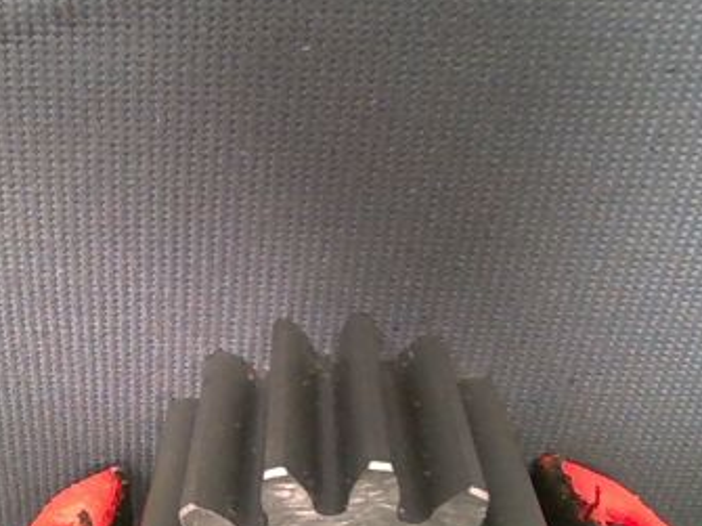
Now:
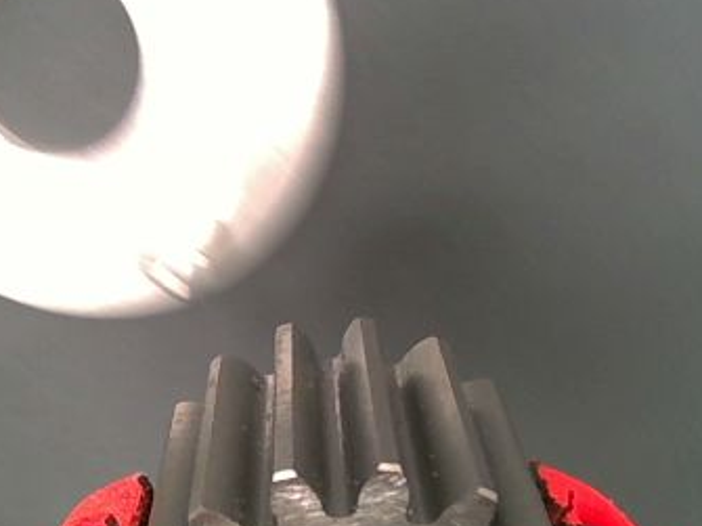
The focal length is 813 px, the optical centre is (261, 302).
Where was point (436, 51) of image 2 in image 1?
out of view
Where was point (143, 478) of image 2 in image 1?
on the gripper
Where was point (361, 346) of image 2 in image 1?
moved
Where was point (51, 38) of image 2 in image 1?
out of view
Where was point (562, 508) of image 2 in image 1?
on the gripper
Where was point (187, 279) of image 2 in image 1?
out of view
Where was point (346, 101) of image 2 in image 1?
out of view
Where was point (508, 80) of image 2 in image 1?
out of view
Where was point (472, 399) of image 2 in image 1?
on the gripper
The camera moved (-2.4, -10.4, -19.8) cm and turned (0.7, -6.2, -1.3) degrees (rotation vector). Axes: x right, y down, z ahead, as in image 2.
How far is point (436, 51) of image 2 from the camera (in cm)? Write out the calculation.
In image 1: out of view, so can't triangulate
Estimated depth ~ 18.9 cm
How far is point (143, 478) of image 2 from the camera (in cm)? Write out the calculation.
In image 1: it moves with the camera, so can't triangulate
Estimated depth ~ 8.6 cm
